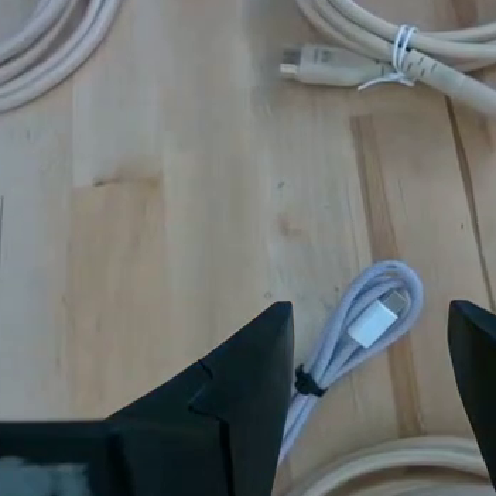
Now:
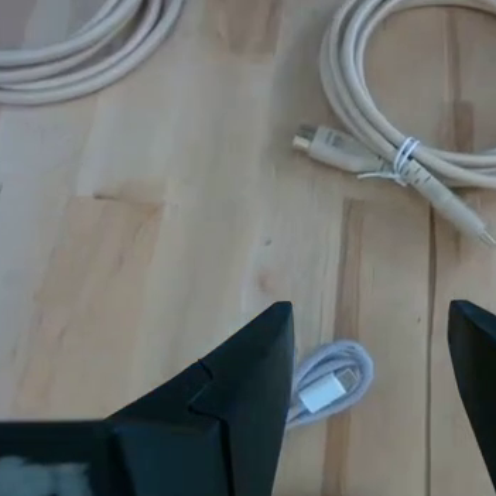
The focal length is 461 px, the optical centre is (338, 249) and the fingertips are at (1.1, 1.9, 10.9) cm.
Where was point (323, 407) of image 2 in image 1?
[377, 339]
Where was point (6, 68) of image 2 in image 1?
out of view
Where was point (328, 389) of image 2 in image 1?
[378, 318]
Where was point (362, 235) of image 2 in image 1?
[378, 149]
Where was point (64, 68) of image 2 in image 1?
[31, 60]
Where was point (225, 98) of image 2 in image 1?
[199, 45]
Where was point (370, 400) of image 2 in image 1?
[427, 319]
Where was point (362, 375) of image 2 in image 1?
[411, 294]
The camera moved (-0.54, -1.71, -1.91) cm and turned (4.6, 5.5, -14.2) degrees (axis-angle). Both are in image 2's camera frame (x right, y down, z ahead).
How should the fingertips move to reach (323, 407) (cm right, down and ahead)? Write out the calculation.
In image 1: (377, 339)
Lens distortion: small
With the camera's turn undone = (377, 339) rotated by (-4.6, -5.5, 14.2) degrees = (305, 379)
Disparity in y = 379 - 407 = -28 px
Pixels from centre = 379 - 249 = 130 px
Depth = (focal length * move down - pixels from centre * move ahead) / disparity = (461 * (-1.71) - 130 * (-1.91)) / (-28) = (-788.31 - (-248.3)) / (-28) = -540.01 / (-28) = 19.3 cm
Right of the camera = (x - centre x) * depth / focal length = (323 - 338) * 19.3 / 461 = -0.6 cm
Down from the camera = (y - centre y) * depth / focal length = (407 - 249) * 19.3 / 461 = 6.6 cm
From the fingertips = (right, down, depth) - fingertips = (-0.6, 6.6, 19.3) - (1.1, 1.9, 10.9) = (-1.7, 4.7, 8.4) cm
Is that point where the fingertips would close? no
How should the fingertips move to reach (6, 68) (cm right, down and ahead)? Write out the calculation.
In image 1: out of view, so can't triangulate
Depth by eye: about 22.4 cm
Right of the camera: about -16.4 cm
Down from the camera: about -8.9 cm
From the fingertips = (right, down, depth) - fingertips = (-16.4, -8.9, 22.4) - (1.1, 1.9, 10.9) = (-17.5, -10.8, 11.5) cm
Is that point where the fingertips would close? no
